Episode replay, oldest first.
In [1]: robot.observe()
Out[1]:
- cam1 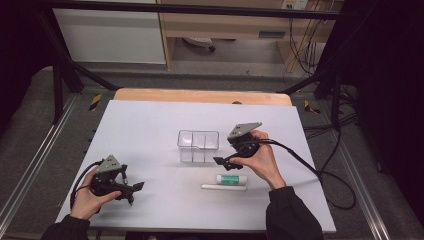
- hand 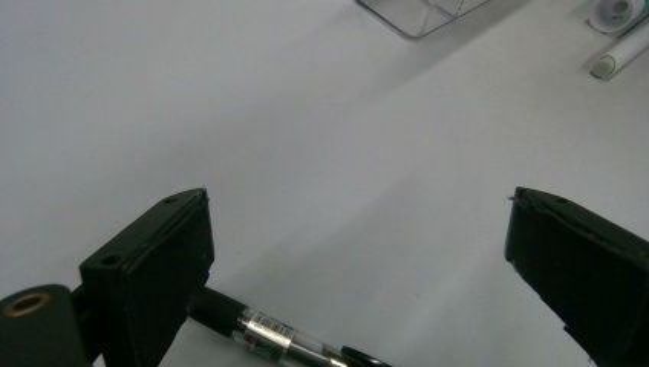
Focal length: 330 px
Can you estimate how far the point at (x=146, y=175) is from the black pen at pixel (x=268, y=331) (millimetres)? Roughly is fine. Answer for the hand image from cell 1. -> 89
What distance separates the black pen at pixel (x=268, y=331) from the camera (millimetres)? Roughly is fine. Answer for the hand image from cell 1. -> 107
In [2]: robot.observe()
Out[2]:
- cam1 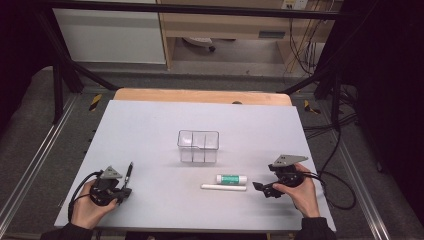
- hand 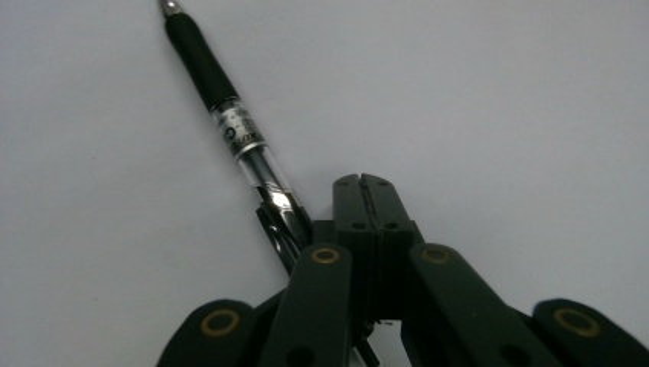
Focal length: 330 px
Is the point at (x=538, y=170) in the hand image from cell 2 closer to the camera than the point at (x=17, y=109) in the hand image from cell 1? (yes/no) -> yes
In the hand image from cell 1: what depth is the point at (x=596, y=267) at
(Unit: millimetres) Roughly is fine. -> 65
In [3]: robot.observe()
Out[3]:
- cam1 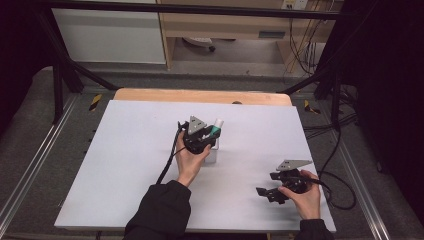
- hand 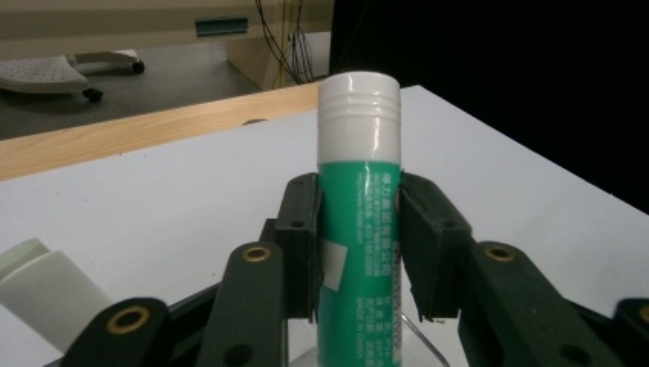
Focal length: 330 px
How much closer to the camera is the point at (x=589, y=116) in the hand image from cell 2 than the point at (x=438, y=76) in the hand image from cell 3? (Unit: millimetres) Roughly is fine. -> 932
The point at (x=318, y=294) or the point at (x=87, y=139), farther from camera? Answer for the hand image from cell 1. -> point at (x=87, y=139)
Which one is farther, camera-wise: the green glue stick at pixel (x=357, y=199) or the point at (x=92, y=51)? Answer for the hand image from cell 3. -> point at (x=92, y=51)
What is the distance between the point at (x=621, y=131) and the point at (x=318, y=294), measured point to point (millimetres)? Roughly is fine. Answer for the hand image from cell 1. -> 189
